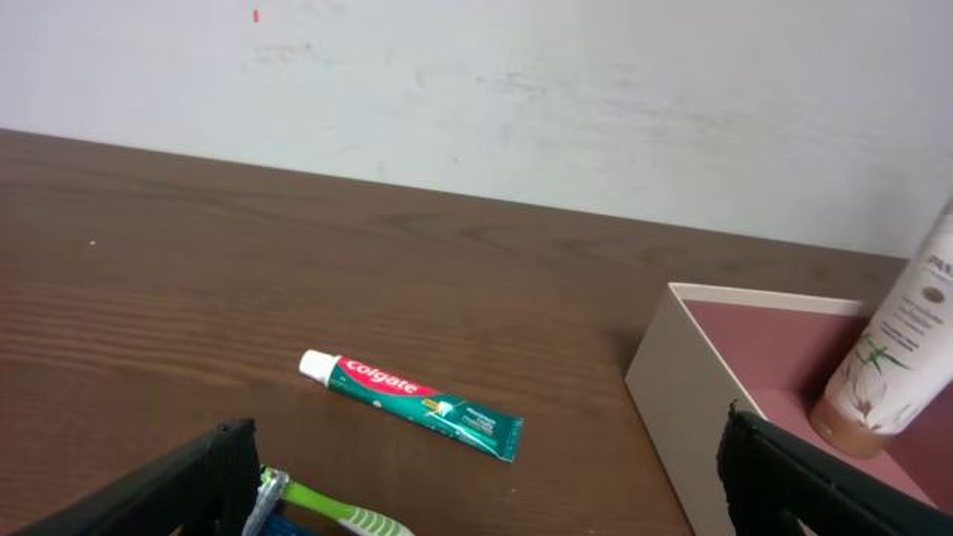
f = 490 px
**Suppose wrapping paper unrolled sideways across the frame reached the bottle @ [891, 377] first and the tube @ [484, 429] second. Which edge, left or right, did it start at?**
Right.

**After img = np.flipud(img), which side of the bottle @ [891, 377] is the tube on, right or left?**
Left.

